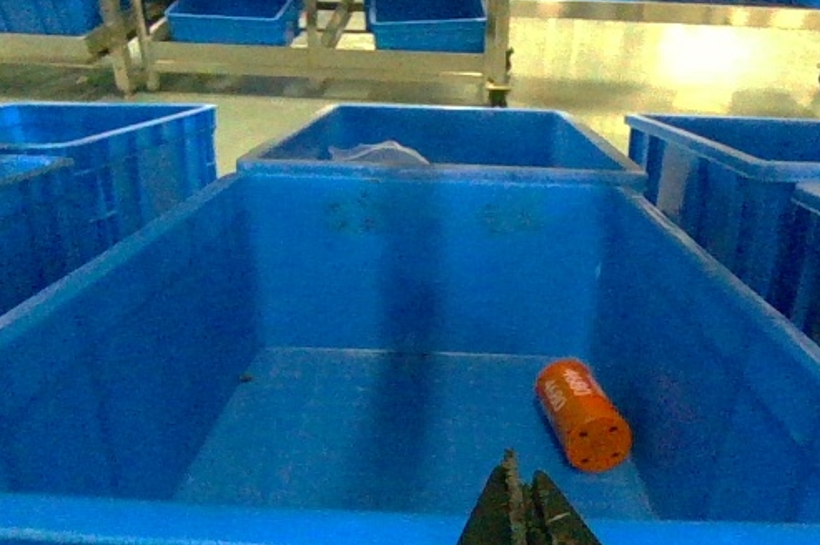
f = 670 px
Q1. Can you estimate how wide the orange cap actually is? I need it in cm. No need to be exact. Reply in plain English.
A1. Around 4 cm, I'd say.

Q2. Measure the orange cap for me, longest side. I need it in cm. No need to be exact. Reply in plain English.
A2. My estimate is 8 cm.

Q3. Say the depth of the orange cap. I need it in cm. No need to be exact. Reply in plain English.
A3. Estimated at 43 cm.

